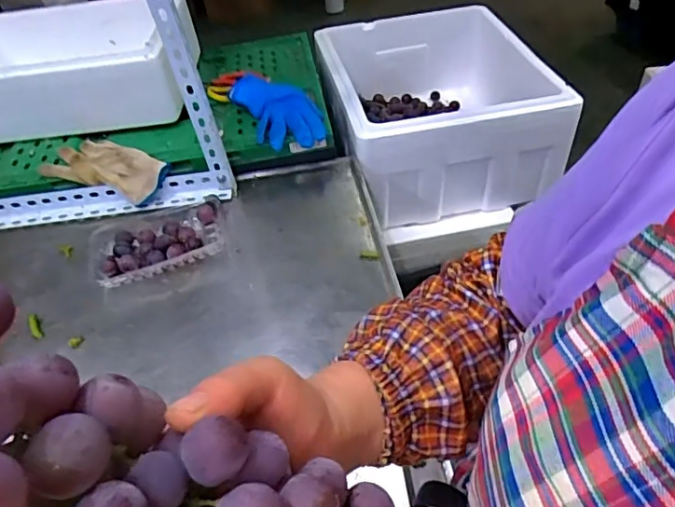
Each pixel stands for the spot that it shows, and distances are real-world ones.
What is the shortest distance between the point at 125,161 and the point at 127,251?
16.9 cm

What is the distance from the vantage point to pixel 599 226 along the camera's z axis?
0.222 m

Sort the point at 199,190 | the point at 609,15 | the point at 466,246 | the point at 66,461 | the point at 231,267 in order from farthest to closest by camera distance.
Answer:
the point at 609,15, the point at 466,246, the point at 199,190, the point at 231,267, the point at 66,461

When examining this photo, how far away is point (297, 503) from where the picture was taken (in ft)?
0.624

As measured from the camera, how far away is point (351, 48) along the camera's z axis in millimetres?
1071

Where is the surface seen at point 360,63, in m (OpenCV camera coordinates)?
(0.048, -0.400, 1.106)

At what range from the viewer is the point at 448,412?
301 mm

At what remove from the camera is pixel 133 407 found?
180mm

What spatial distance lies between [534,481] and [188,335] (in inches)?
19.60

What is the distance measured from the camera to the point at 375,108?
1.109 m

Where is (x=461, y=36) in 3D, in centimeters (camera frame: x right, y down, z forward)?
(24.8, -43.6, 105.6)

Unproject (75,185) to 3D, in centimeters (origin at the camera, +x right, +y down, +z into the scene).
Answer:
(-39.8, -10.3, 80.0)

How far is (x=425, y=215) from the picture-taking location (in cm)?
92.8

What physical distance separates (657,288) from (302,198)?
64.6 centimetres

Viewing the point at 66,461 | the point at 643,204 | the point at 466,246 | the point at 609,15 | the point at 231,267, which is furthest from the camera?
the point at 609,15

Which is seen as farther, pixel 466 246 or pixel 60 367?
pixel 466 246

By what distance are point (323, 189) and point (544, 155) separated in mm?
368

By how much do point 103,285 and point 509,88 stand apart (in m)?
0.914

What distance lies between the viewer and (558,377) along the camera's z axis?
0.213 meters

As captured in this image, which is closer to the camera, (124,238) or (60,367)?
(60,367)

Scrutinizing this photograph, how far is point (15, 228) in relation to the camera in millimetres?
790

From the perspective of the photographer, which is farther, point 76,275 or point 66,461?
point 76,275

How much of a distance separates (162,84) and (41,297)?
0.367 metres
